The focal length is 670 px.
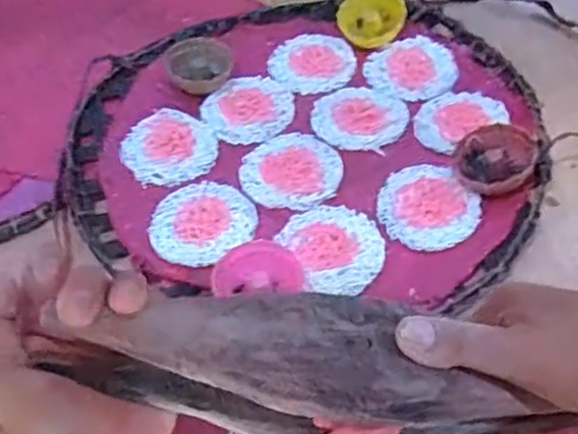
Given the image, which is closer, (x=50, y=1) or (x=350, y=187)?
(x=350, y=187)

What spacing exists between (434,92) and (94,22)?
0.335 meters

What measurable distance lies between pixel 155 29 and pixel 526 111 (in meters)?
0.356

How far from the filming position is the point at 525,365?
288 millimetres

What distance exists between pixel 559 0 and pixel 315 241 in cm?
38.7

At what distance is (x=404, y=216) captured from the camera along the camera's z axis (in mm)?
502

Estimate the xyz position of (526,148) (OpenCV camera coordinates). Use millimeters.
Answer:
(177, -51, 513)

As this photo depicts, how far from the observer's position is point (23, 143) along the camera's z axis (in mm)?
566

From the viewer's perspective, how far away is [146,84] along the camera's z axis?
0.596 metres

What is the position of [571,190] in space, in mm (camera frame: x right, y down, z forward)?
(217, -21, 530)

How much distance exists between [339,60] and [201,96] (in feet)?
0.429

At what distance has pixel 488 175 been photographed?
514 millimetres

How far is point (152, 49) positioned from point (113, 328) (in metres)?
0.403

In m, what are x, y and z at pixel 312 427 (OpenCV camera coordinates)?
(0.011, 0.097, 0.311)

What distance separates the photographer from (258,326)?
290mm

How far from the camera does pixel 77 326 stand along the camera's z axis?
278 mm

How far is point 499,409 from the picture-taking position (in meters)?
0.294

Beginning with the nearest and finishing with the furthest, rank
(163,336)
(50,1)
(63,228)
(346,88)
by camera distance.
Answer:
(163,336) → (63,228) → (346,88) → (50,1)

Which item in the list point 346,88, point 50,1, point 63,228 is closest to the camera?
point 63,228

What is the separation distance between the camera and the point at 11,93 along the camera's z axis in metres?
0.597

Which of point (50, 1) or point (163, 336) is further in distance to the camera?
point (50, 1)

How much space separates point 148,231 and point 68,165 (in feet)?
0.310

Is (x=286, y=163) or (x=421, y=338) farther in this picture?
(x=286, y=163)
